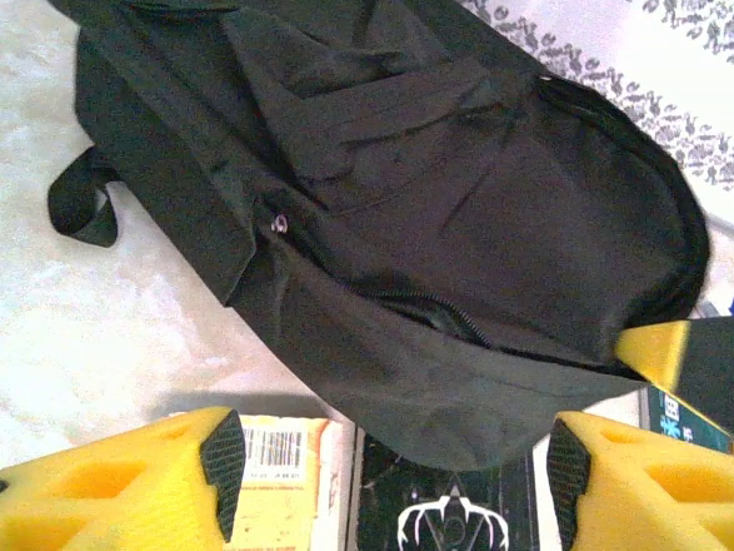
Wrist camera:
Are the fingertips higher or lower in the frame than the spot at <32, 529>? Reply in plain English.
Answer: In the frame, the fingertips appear higher than the spot at <32, 529>.
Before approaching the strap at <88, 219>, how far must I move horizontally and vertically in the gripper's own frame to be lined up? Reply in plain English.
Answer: The sideways and vertical offset from the gripper's axis to the strap at <88, 219> is 0.202 m left and 0.048 m down.
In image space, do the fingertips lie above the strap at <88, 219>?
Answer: No.
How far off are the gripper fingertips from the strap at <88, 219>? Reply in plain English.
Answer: The gap between the jaw tips and the strap at <88, 219> is about 0.308 m.
